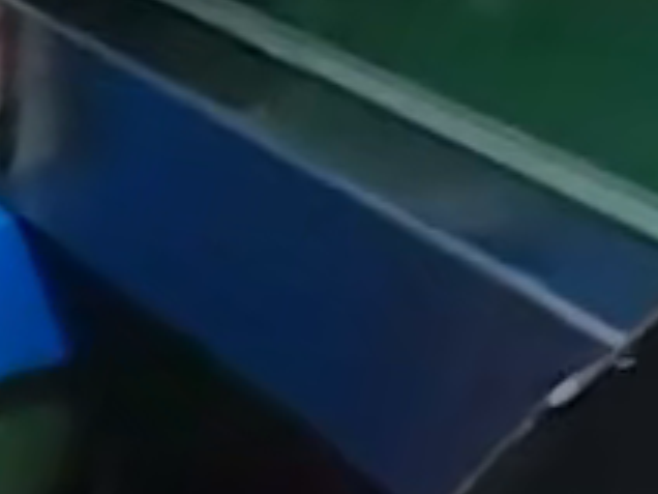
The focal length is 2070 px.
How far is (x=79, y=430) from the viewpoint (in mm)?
761

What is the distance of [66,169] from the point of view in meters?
0.653

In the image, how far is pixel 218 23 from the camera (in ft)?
2.030

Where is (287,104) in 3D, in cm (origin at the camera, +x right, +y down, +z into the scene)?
(-1.1, -3.8, 55.5)

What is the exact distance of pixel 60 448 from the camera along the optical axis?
2.555 feet

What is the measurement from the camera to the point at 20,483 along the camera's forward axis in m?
0.799

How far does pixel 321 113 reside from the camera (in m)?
0.550

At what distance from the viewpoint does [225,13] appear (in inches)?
24.52

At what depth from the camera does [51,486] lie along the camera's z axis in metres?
0.806

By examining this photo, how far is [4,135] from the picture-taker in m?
0.688
